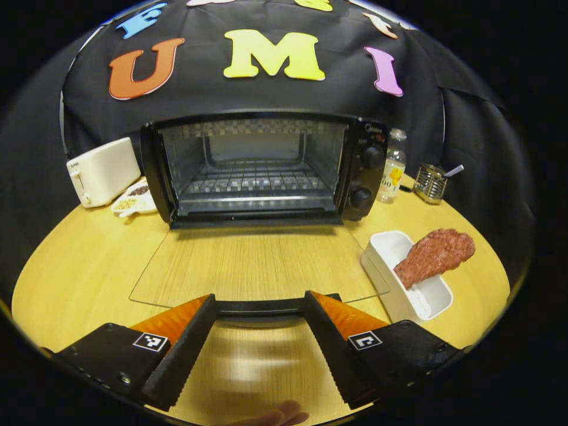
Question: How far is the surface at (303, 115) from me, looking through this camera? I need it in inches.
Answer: 7.6 in

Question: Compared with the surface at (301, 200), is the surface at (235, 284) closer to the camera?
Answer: Yep

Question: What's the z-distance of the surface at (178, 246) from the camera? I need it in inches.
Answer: 9.3 in

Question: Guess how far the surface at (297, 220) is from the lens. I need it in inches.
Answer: 10.8 in

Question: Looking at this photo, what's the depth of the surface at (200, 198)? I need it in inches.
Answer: 10.5 in

